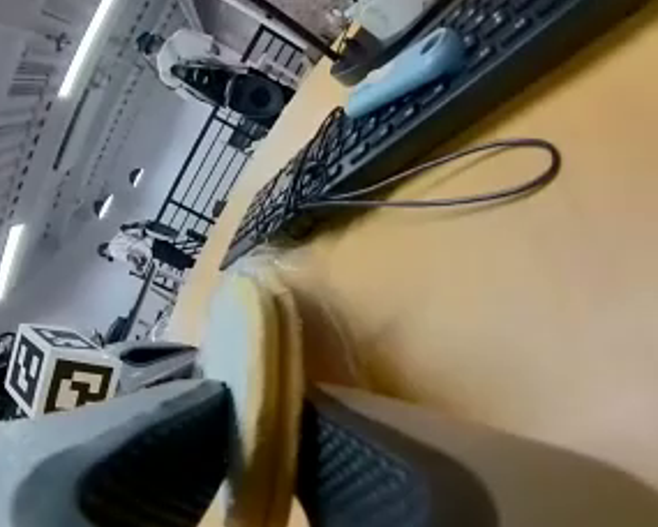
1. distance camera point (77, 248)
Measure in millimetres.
The camera is 4204 millimetres from point (77, 248).
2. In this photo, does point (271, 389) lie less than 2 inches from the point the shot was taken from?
No
